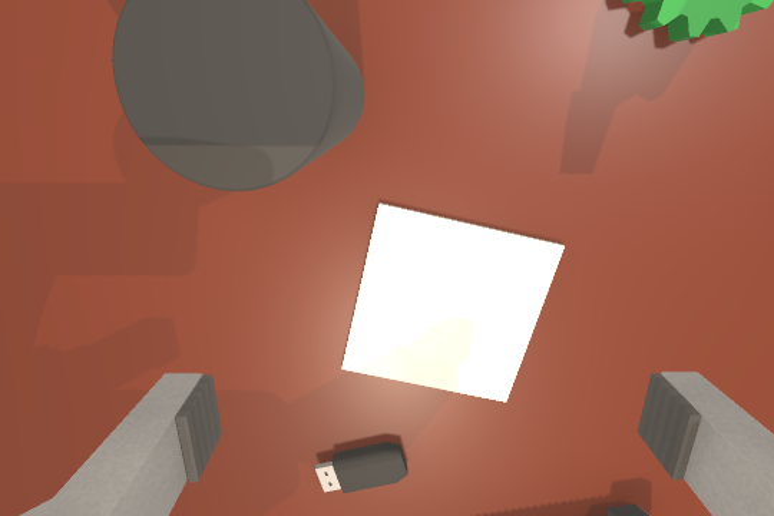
Teleop check — nudging the hand 3 cm forward, would it still be short of the plug at x=363, y=467? True or false?
true
Is the tile at x=447, y=303 within a radius of 20 cm around the gripper fingertips? True or false?
true
To reach the cylinder at x=234, y=88, how far do I go left or right, up or down, forward or back? Report lengths in cm. Just the number. Use signs: + is right and down and forward.
(-3.6, -6.8, -0.4)
For this frame, decide whether the end effector is aligned with the surface at x=667, y=228 to within 5 cm. True or false?
false
